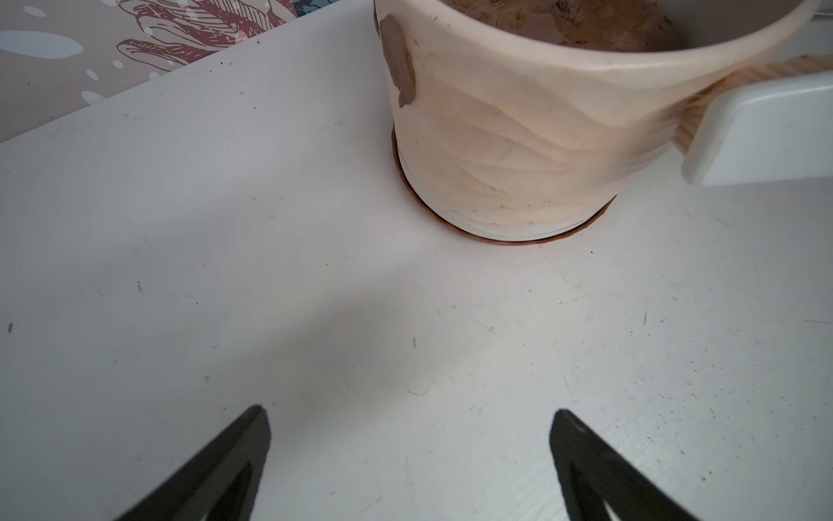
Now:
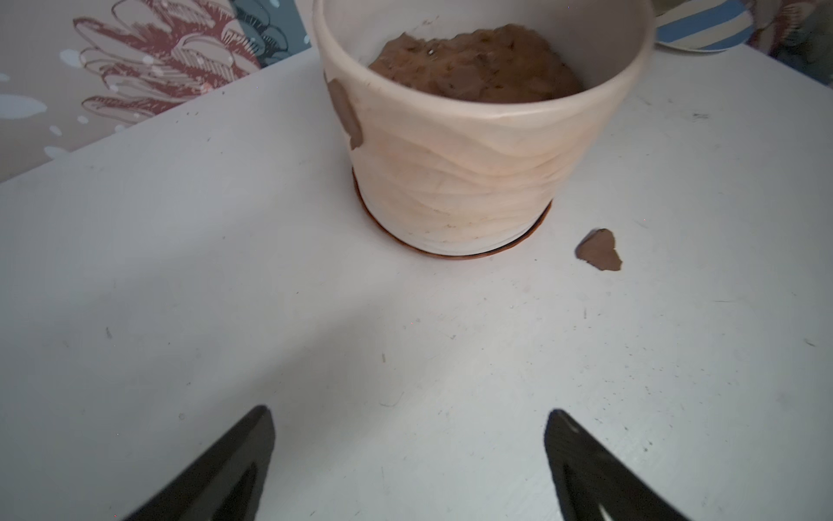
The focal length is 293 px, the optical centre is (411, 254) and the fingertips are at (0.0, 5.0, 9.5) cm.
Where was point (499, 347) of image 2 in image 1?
[542, 345]
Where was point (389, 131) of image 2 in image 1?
[452, 84]
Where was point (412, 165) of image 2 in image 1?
[473, 129]
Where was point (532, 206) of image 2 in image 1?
[607, 192]
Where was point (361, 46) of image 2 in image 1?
out of view
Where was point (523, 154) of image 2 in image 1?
[622, 124]
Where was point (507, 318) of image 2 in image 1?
[554, 315]
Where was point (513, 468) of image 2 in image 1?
[548, 477]
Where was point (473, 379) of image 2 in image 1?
[510, 377]
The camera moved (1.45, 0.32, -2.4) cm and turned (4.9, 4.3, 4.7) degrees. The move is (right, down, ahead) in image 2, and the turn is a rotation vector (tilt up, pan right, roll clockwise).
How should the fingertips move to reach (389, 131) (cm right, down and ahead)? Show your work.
Match in image 1: (452, 84)
Lens distortion: small
With the camera's turn undone = (452, 84) rotated by (-4.9, -4.3, -4.7) degrees = (416, 115)
Disparity in x = 416 - 389 = 27 px
Pixels from centre = 416 - 411 = 5 px
Depth = (focal length * move right - pixels from centre * move ahead) / disparity = (293 * 1.45 - 5 * (-2.4)) / 27 = (424.85 - (-12)) / 27 = 436.85 / 27 = 16.2 cm
Right of the camera ≈ -1.2 cm
Down from the camera ≈ -6.4 cm
Offset = (right, down, depth) - fingertips = (-1.2, -6.4, 16.2) - (0.0, 5.0, 9.5) = (-1.2, -11.4, 6.7) cm
Between the fingers? no
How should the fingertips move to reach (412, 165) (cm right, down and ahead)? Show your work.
Match in image 1: (473, 129)
Lens distortion: small
With the camera's turn undone = (473, 129) rotated by (-4.9, -4.3, -4.7) degrees = (440, 155)
Disparity in x = 440 - 412 = 28 px
Pixels from centre = 440 - 411 = 29 px
Depth = (focal length * move right - pixels from centre * move ahead) / disparity = (293 * 1.45 - 29 * (-2.4)) / 28 = (424.85 - (-69.6)) / 28 = 494.45 / 28 = 17.7 cm
Right of the camera ≈ 0.1 cm
Down from the camera ≈ -5.1 cm
Offset = (right, down, depth) - fingertips = (0.1, -5.1, 17.7) - (0.0, 5.0, 9.5) = (0.1, -10.1, 8.2) cm
Between the fingers? no
